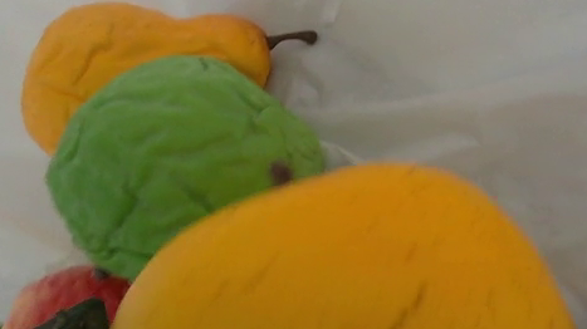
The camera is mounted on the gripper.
1. Suppose you list the objects from nearest to farthest relative to the camera. Is the yellow-orange fruit located at (350,322) listed later than the yellow pear located at (125,58)?
A) no
B) yes
A) no
2. Would moving the gripper leftward in the image take it from the yellow-orange fruit located at (350,322) toward the yellow pear located at (125,58)?
A) yes
B) no
A) yes
3. Put a dot at the midpoint of the yellow pear located at (125,58) and the yellow-orange fruit located at (350,322): is the yellow pear located at (125,58) to the dot's right or left?
A) right
B) left
B) left
4. Would the yellow-orange fruit located at (350,322) need a longer hook than the yellow pear located at (125,58) to pull it in to the camera?
A) no
B) yes
A) no
